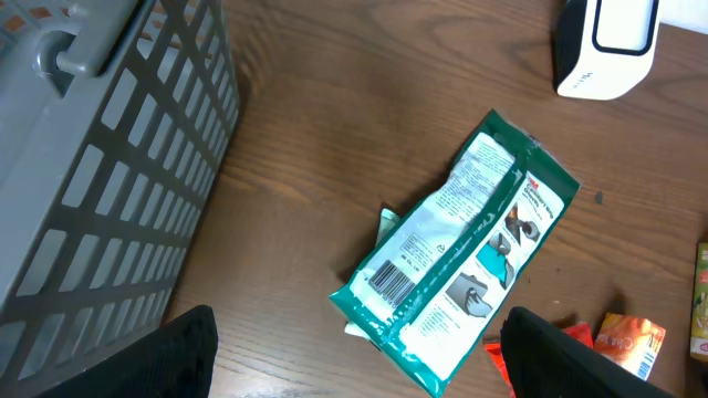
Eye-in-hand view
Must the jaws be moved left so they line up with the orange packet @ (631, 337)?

no

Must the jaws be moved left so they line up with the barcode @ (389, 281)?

no

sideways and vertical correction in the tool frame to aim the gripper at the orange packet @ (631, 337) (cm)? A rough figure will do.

right 27 cm / down 20 cm

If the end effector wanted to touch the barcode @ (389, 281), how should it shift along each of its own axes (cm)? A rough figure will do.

right 3 cm / down 15 cm / forward 20 cm

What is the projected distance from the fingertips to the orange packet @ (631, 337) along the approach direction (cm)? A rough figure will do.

18 cm

